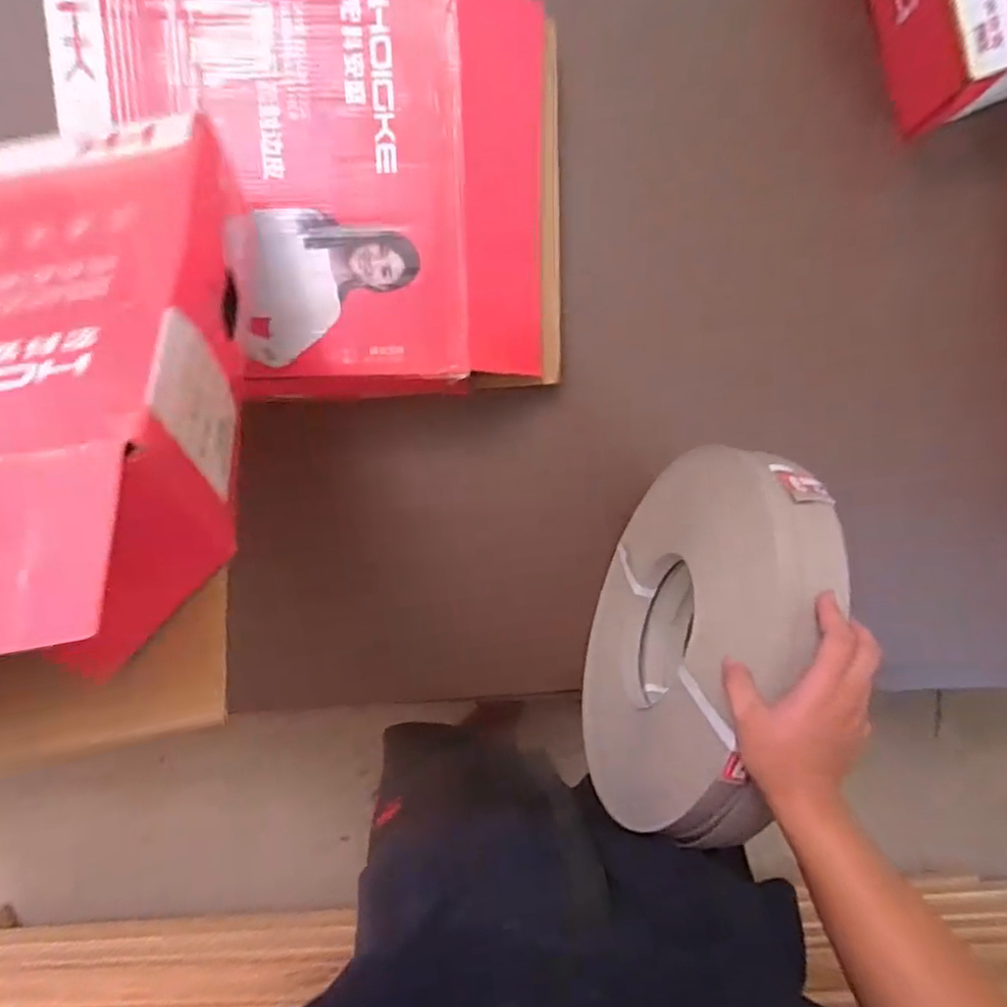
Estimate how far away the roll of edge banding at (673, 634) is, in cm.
65.0
